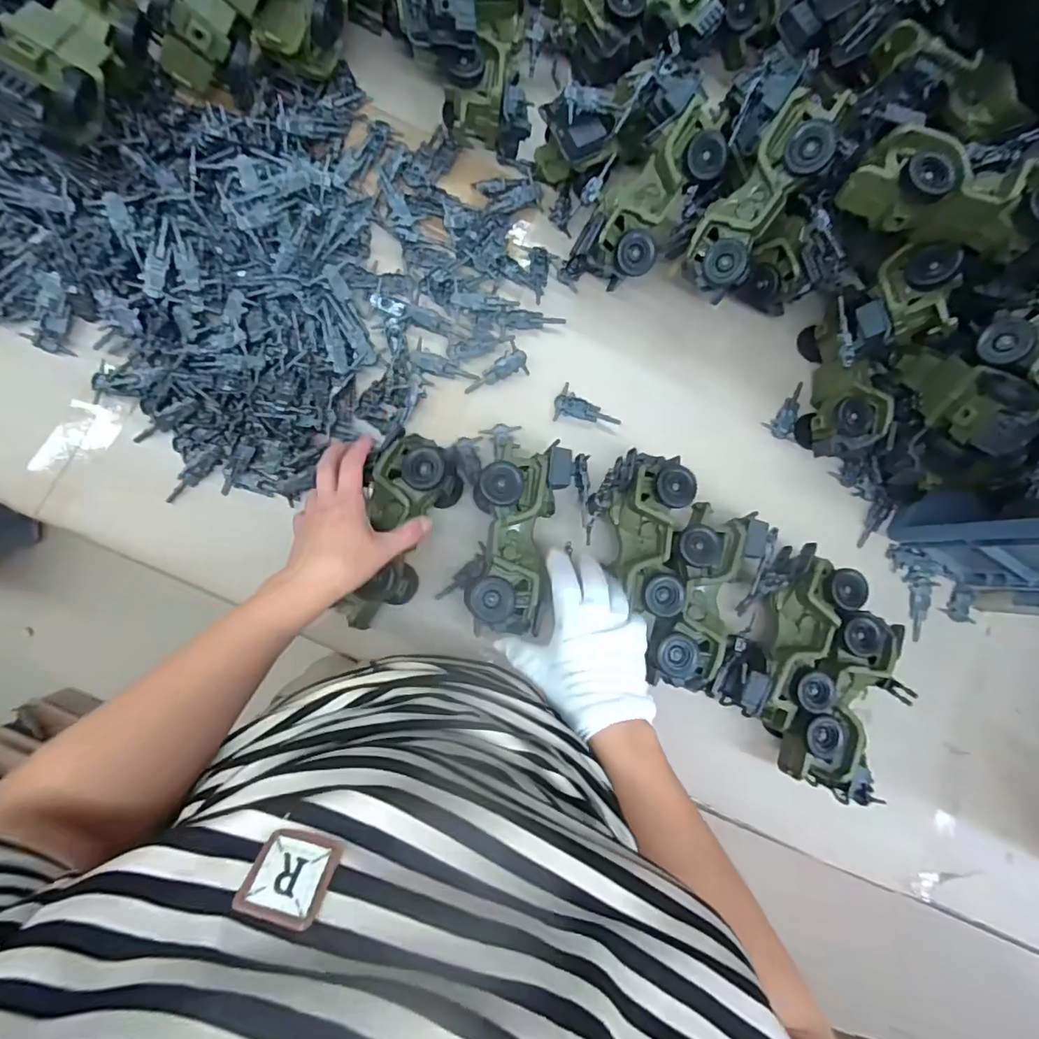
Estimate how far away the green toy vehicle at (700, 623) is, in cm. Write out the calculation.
Edges: (708, 504), (692, 692)
Physical size ≈ 20.5 cm
Apparent size = √((708 - 692)² + (692 - 504)²) = 189 px
Focal length ≈ 530 px
Depth = focal length × physical size / apparent size = 530 × 20.5 / 189 = 57.5 cm
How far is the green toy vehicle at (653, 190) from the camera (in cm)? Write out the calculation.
Edges: (704, 96), (600, 277)
Physical size ≈ 22.3 cm
Apparent size = √((704 - 600)² + (277 - 96)²) = 209 px
Depth = focal length × physical size / apparent size = 530 × 22.3 / 209 = 56.6 cm
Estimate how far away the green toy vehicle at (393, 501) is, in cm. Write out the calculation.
Edges: (404, 432), (365, 629)
Physical size ≈ 20.2 cm
Apparent size = √((404 - 365)² + (629 - 432)²) = 201 px
Depth = focal length × physical size / apparent size = 530 × 20.2 / 201 = 53.3 cm
